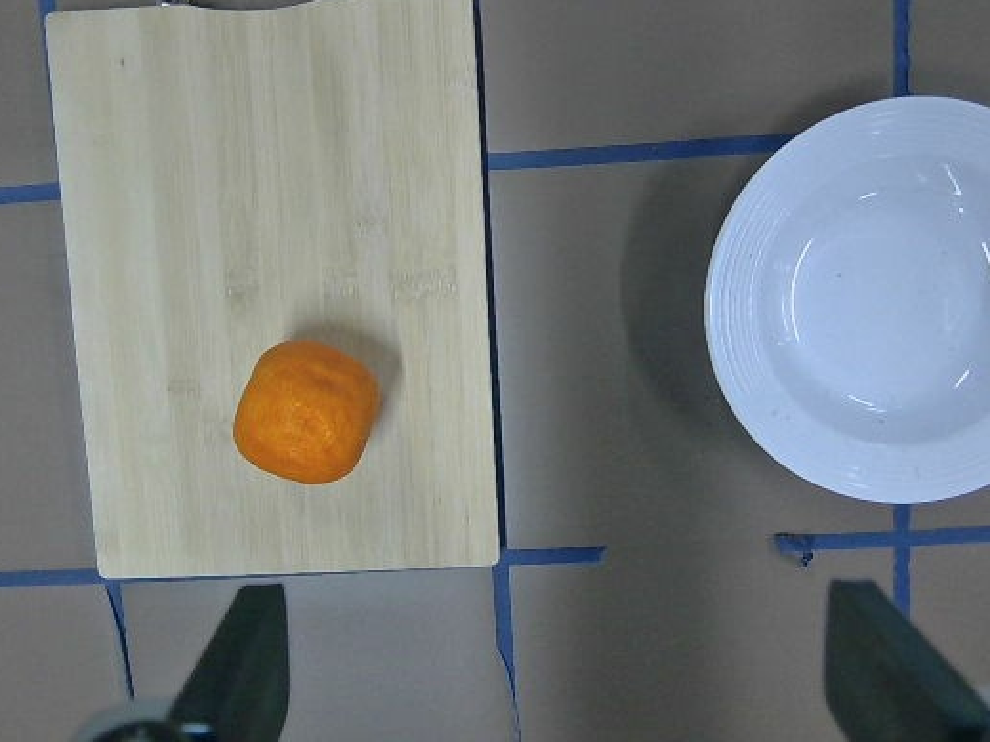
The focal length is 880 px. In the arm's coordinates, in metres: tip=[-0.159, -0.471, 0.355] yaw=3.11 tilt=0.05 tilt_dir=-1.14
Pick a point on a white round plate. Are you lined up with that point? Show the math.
White round plate: pixel (897, 292)
Where the gripper would land: (519, 341)
Offset right in the image ~ 0.216 m
Offset up in the image ~ 0.025 m
Image right, in the arm's axes = (cos(yaw), sin(yaw)) = (cos(3.11), sin(3.11)) = (-1.000, 0.032)
Image up, in the arm's axes = (-sin(yaw), cos(yaw)) = (-0.032, -1.000)
Move = offset right * image right + offset up * image up = 0.216 * (-1.000, 0.032) + 0.025 * (-0.032, -1.000) = (-0.217, -0.018) m
Target = tip + move = (-0.159, -0.471) + (-0.217, -0.018) = (-0.376, -0.489) m
Length of the move = sqrt((-0.217)**2 + (-0.018)**2) = 0.218 m
Lined up (within 0.02 m)? 0.218 >= 0.02, so no
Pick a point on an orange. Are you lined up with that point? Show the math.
Orange: pixel (308, 409)
Where the gripper would land: (519, 341)
Offset right in the image ~ -0.108 m
Offset up in the image ~ -0.022 m
Image right, in the arm's axes = (cos(yaw), sin(yaw)) = (cos(3.11), sin(3.11)) = (-1.000, 0.032)
Image up, in the arm's axes = (-sin(yaw), cos(yaw)) = (-0.032, -1.000)
Move = offset right * image right + offset up * image up = -0.108 * (-1.000, 0.032) + (-0.022) * (-0.032, -1.000) = (0.109, 0.019) m
Target = tip + move = (-0.159, -0.471) + (0.109, 0.019) = (-0.050, -0.452) m
Length of the move = sqrt(0.109**2 + 0.019**2) = 0.111 m
Lined up (within 0.02 m)? 0.111 >= 0.02, so no
